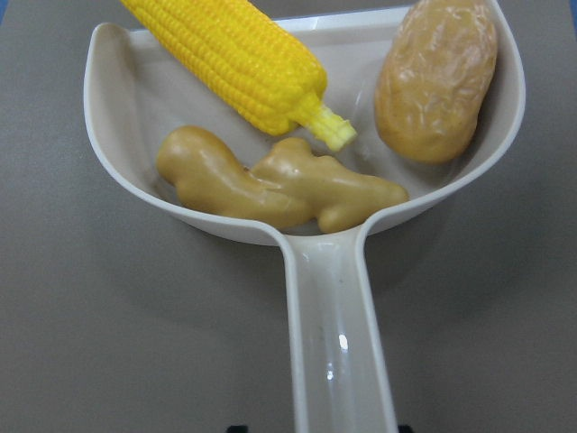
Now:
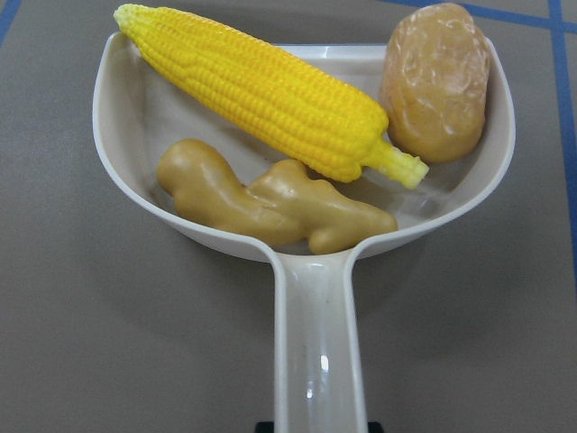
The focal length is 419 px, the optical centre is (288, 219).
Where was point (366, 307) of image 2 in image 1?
[386, 281]
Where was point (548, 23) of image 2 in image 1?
out of view
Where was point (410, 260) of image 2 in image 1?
[427, 228]
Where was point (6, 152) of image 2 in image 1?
[4, 165]
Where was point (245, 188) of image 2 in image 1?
[248, 171]
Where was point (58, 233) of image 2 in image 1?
[64, 240]
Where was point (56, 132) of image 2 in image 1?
[51, 139]
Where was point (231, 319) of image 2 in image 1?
[248, 308]
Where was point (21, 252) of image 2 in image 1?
[30, 263]
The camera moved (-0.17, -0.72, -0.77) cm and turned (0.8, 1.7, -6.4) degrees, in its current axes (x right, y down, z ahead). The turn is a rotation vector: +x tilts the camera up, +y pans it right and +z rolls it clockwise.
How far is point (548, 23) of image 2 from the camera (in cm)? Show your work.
Match in image 1: out of view, so can't triangulate
Estimated depth ≈ 30.8 cm
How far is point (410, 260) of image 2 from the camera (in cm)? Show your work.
Match in image 1: (427, 228)
Lens distortion: small
With the camera's turn undone = (427, 228) rotated by (-0.8, -1.7, 6.4) degrees = (411, 248)
Shift in y = 248 − 260 = -12 px
Pixels from centre = 248 − 219 = 29 px
Depth = (focal length × move down − pixels from centre × move ahead) ÷ shift = (419 × (-0.72) − 29 × (-0.77)) ÷ (-12) = (-301.68 − (-22.33)) ÷ (-12) = -279.35 ÷ (-12) = 23.3 cm
